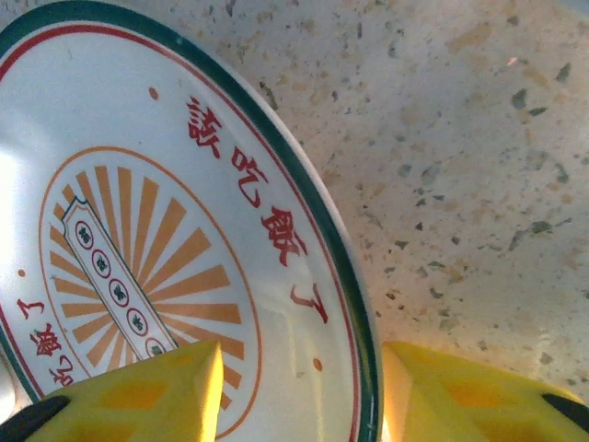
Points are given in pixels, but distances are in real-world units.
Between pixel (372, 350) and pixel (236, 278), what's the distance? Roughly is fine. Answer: Measured in 3D, the distance from pixel (372, 350) to pixel (236, 278) is 4 cm.
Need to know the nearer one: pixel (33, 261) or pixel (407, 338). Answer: Looking at pixel (33, 261) and pixel (407, 338), the camera sits closer to pixel (407, 338).
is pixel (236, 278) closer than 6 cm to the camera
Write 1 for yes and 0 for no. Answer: 0
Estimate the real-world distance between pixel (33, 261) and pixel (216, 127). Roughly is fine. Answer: Pixel (33, 261) and pixel (216, 127) are 12 cm apart.
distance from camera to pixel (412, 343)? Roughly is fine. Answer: From the viewpoint of this photo, pixel (412, 343) is 9 cm away.
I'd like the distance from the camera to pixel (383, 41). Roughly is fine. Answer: The photo places pixel (383, 41) at a depth of 7 cm.
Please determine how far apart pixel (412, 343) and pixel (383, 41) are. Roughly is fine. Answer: Measured point to point, pixel (412, 343) and pixel (383, 41) are 7 cm apart.
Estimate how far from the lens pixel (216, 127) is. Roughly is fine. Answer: Looking through the camera, pixel (216, 127) is about 8 cm away.
